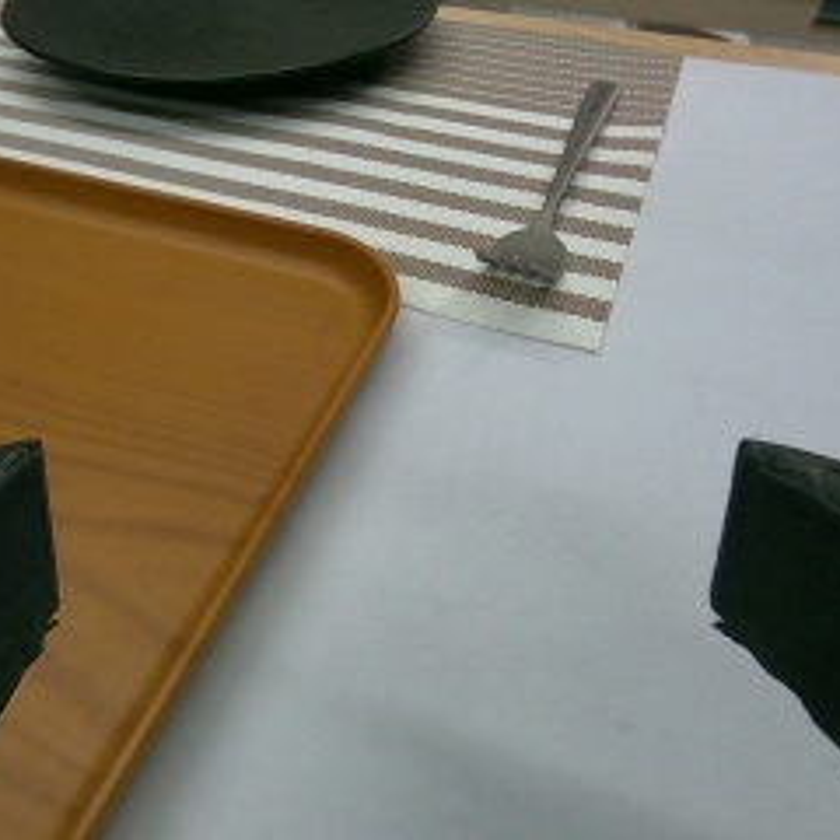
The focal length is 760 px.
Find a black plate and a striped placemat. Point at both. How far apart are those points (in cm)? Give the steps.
Black plate: at (148, 43), depth ~ 35.9 cm
Striped placemat: at (404, 155), depth ~ 29.5 cm
Gap in the image plane ~ 13.6 cm
Depth gap = 35.9 - 29.5 = 6.4 cm
Straight-line distance = sqrt(gap in the image plane**2 + depth gap**2) = sqrt(13.6**2 + 6.4**2) = 15.0 cm
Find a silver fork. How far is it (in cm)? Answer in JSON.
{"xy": [530, 253], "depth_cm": 24.5}
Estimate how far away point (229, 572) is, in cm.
14.7
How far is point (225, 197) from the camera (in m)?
0.274
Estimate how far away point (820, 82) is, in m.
0.344
